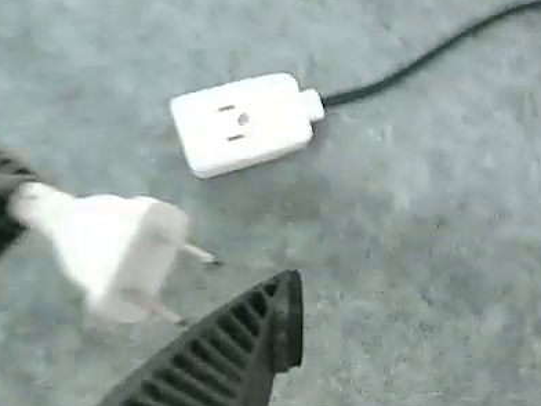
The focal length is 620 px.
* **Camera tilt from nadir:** 9°
